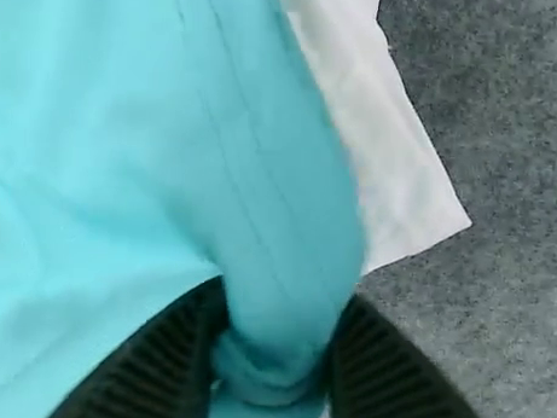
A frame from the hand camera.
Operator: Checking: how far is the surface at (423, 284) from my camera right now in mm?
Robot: 207mm.
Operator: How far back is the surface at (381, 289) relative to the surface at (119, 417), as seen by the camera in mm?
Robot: 119mm.
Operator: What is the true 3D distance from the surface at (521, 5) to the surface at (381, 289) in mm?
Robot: 110mm.
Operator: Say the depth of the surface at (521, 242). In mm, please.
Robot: 202mm.
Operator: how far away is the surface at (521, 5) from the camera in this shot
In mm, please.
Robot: 185mm.
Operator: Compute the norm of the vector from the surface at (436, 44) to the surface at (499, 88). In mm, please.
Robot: 27mm.
